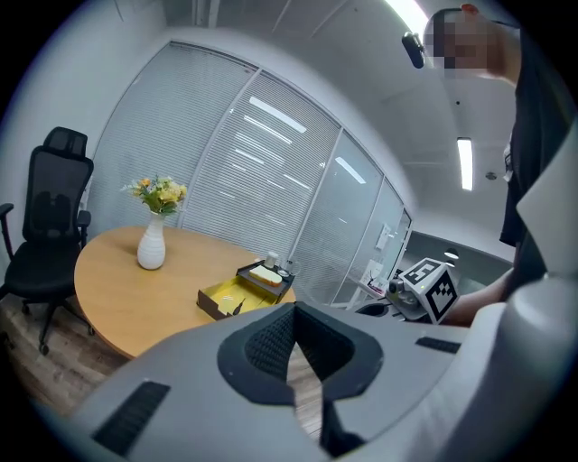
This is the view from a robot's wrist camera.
please estimate depth for the spot at (381, 155)
A rough figure will do. Answer: around 1.8 m
Tell me if the spot at (312, 180) is nearer to the camera than 0.6 m. True or false? Answer: false
Between the spot at (302, 146) and the spot at (398, 230), how much farther out is the latter? A rough figure will do. Answer: around 1.4 m
In this picture, how far from the camera is the spot at (271, 137)? A rough figure will do. Answer: around 1.1 m
Report the depth value at the spot at (285, 268). A rough figure will do. Answer: around 0.7 m
